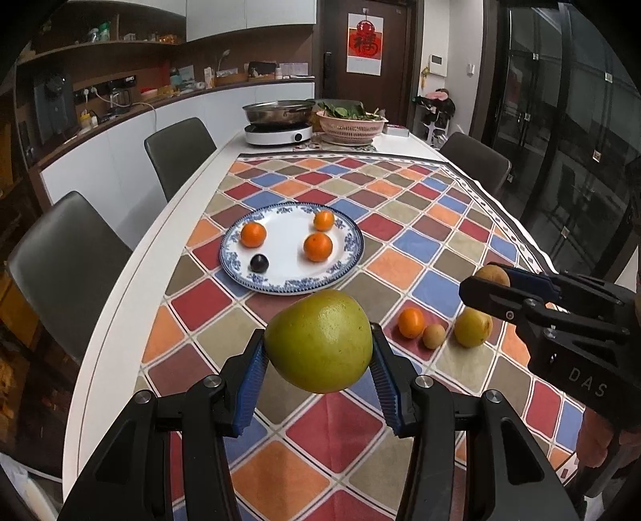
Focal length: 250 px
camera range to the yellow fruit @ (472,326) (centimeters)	23
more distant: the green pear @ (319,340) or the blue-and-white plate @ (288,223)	blue-and-white plate
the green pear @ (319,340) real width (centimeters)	4
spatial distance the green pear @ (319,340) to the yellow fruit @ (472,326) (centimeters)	22
